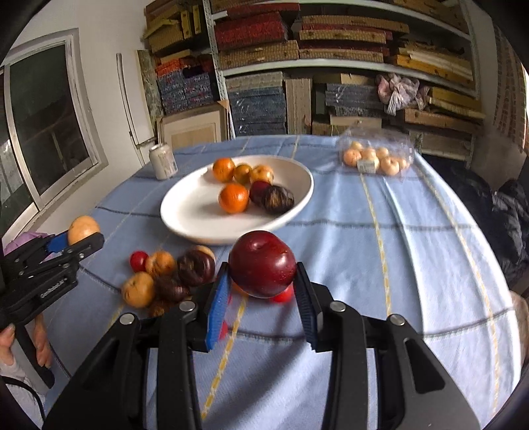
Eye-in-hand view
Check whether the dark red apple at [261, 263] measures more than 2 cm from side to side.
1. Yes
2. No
1. Yes

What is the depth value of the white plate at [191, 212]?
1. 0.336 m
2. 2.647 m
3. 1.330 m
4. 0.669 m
1. 0.336 m

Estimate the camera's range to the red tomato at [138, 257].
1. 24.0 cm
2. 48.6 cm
1. 24.0 cm

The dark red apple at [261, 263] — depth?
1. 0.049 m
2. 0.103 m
2. 0.103 m

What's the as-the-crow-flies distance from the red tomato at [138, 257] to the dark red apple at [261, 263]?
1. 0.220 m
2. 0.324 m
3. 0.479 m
1. 0.220 m

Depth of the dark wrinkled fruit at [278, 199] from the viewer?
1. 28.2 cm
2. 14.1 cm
1. 28.2 cm

